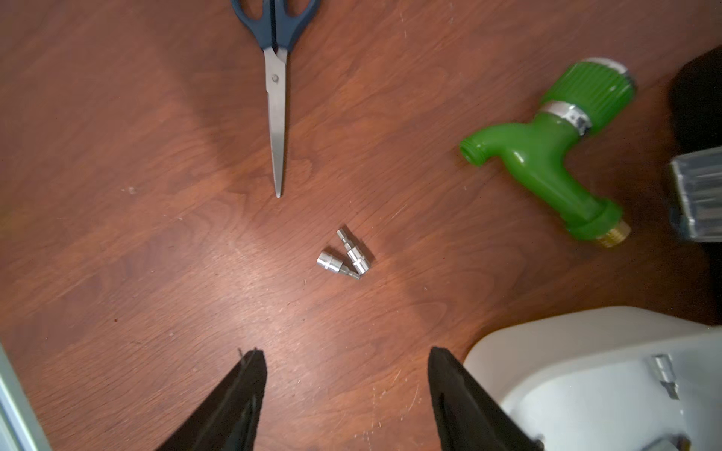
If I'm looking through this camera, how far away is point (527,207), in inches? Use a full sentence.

Measured from the camera, point (527,207) is 6.9 inches away.

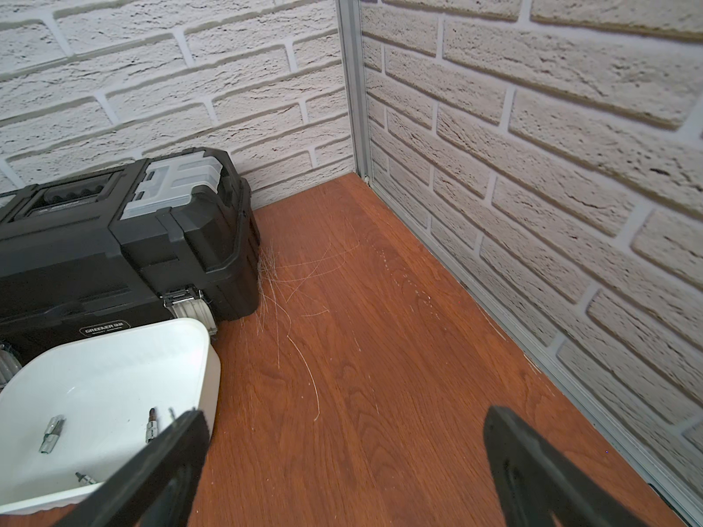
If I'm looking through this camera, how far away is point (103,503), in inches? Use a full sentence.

Measured from the camera, point (103,503) is 2.4 inches away.

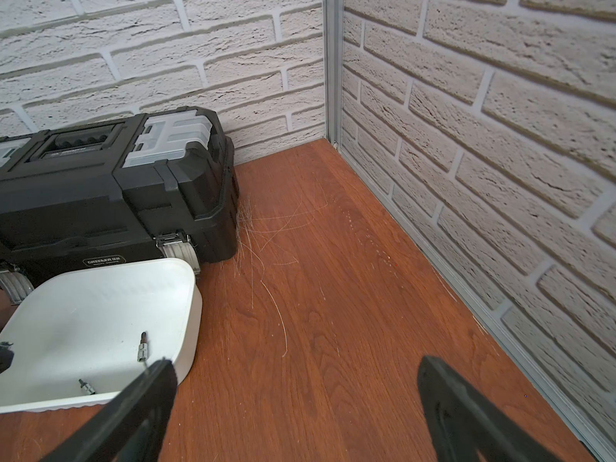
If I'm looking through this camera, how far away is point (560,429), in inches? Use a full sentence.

Measured from the camera, point (560,429) is 10.8 inches away.

